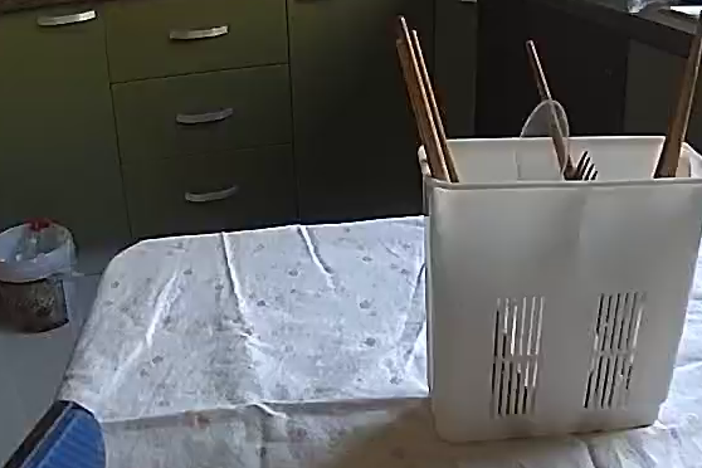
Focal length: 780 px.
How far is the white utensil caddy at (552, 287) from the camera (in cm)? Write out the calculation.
Real size ≈ 13.7 cm
Edges: (428, 290), (690, 285)
Size in the image = sqrt((690 - 428)^2 + (290 - 285)^2) = 262 px
Depth = focal length * real size / size in the image = 780 * 13.7 / 262 = 40.8 cm
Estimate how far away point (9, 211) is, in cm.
186.2
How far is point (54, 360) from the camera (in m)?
1.65
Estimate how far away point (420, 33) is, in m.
2.08
